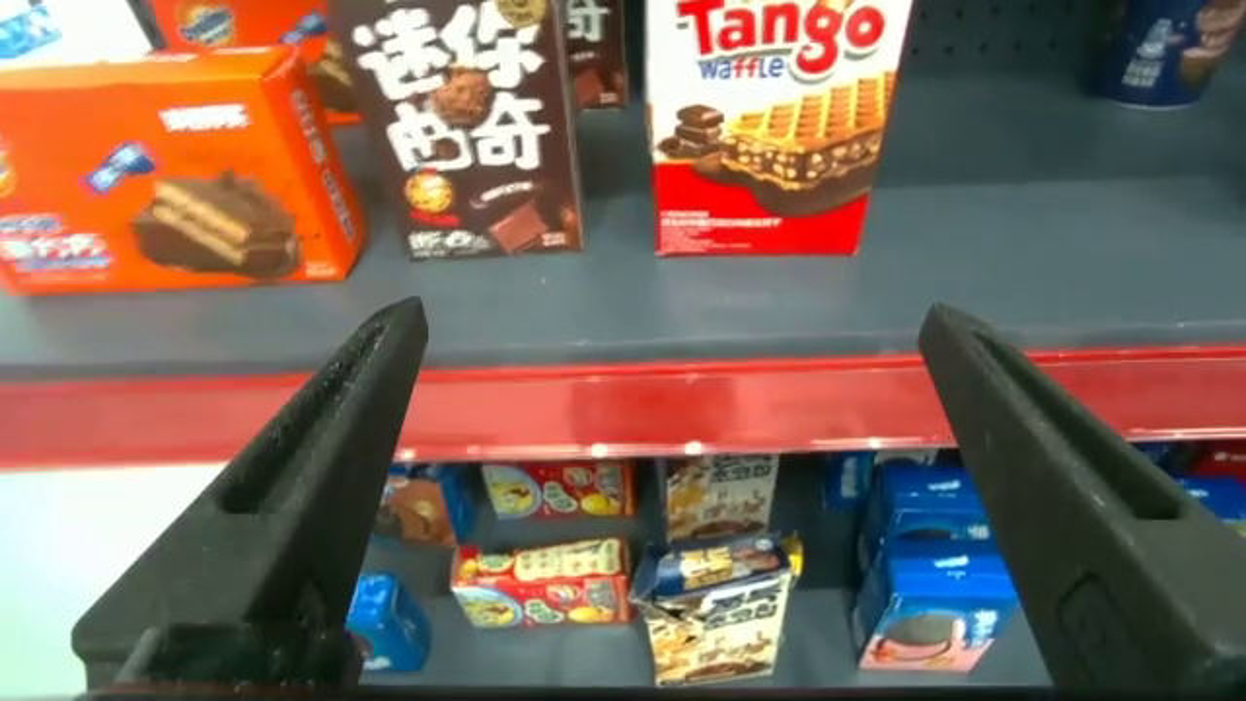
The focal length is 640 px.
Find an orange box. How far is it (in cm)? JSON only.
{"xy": [166, 174], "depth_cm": 26.2}
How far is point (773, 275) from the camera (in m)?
0.286
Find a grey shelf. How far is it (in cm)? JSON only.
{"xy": [1013, 254], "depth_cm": 28.8}
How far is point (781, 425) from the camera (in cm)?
25.5
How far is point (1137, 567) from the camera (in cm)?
7.1
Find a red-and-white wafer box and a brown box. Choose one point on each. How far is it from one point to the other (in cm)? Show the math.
Red-and-white wafer box: pixel (769, 127), depth ≈ 26.0 cm
Brown box: pixel (479, 127), depth ≈ 26.7 cm
Gap across the image ≈ 12.1 cm
Depth gap = 26.7 − 26.0 = 0.7 cm
Total distance = √(gap across the image² + depth gap²) = √(12.1² + 0.7²) = 12.1 cm
